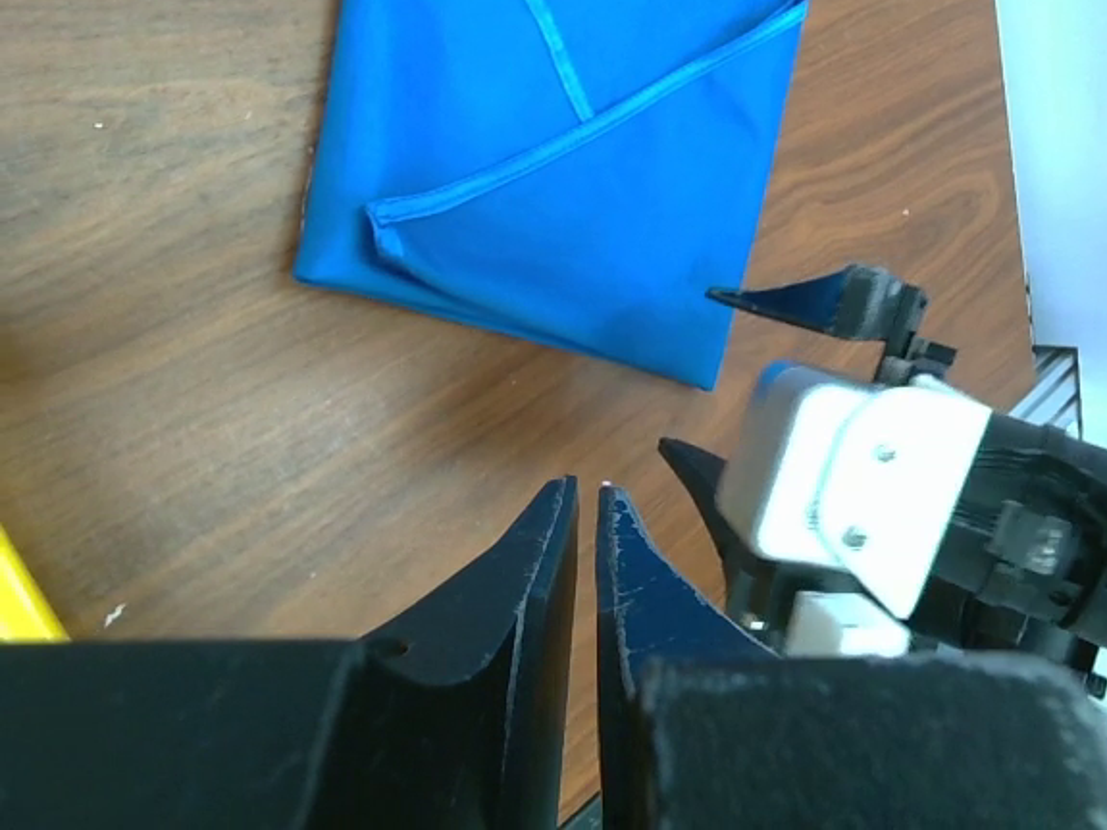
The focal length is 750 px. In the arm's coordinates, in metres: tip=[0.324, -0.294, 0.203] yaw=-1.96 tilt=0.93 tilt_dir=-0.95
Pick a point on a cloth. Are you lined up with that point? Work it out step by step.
Cloth: at (559, 79)
Where the gripper would land if it went straight down: (330, 395)
Error right in the picture ~ 0.102 m
Error up in the picture ~ 0.138 m
Picture right, in the arm's axes = (cos(yaw), sin(yaw)) = (cos(-1.96), sin(-1.96)) = (-0.379, -0.925)
Picture up, in the arm's axes = (-sin(yaw), cos(yaw)) = (0.925, -0.379)
Move = error right * picture right + error up * picture up = 0.102 * (-0.379, -0.925) + 0.138 * (0.925, -0.379) = (0.089, -0.147) m
Target = tip + move = (0.324, -0.294) + (0.089, -0.147) = (0.413, -0.441) m
Length of the move = sqrt(0.089**2 + (-0.147)**2) = 0.172 m
Lined up (within 0.02 m)? 0.172 >= 0.02, so no
